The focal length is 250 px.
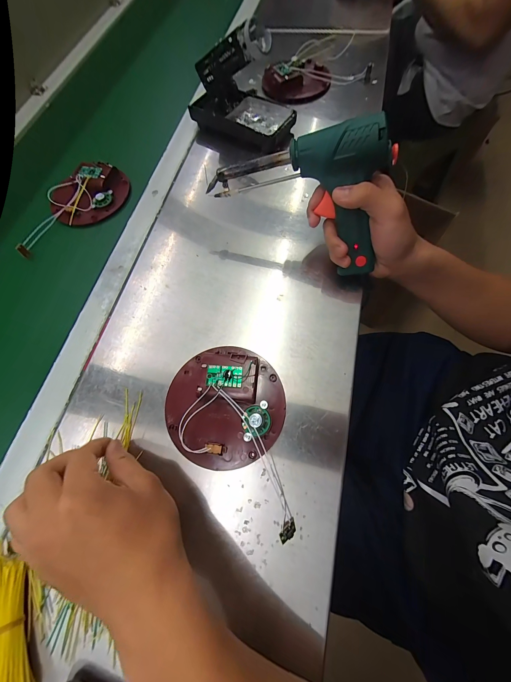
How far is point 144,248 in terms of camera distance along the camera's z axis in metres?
0.354

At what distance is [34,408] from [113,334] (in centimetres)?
11.2

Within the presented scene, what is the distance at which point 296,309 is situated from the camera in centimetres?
30.3

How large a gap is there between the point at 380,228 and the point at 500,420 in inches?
9.93

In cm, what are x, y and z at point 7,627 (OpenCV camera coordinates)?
(-19.7, 22.7, 20.2)

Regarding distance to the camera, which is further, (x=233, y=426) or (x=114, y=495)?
(x=233, y=426)

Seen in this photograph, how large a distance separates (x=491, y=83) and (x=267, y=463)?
1.043 m

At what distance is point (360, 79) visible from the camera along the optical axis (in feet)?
1.520

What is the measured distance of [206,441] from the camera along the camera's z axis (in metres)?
0.249

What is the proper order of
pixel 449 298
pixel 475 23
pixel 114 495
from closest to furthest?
pixel 114 495 < pixel 449 298 < pixel 475 23

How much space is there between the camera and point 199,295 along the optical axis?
0.317 meters

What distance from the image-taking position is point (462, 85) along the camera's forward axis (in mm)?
631

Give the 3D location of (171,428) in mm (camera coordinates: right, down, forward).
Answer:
(-84, 88, 255)

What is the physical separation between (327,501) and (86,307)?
347 millimetres

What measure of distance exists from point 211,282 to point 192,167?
0.238 metres

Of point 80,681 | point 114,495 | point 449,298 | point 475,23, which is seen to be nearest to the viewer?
point 114,495

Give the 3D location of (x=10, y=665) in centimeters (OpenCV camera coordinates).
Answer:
(-18.7, 24.8, 19.5)

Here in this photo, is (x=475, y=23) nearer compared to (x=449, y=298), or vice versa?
(x=449, y=298)

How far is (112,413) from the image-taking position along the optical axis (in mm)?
272

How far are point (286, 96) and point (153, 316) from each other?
0.474 metres

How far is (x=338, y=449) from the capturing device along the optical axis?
24.6 centimetres

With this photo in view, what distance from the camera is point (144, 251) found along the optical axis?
352mm

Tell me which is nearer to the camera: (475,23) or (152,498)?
(152,498)
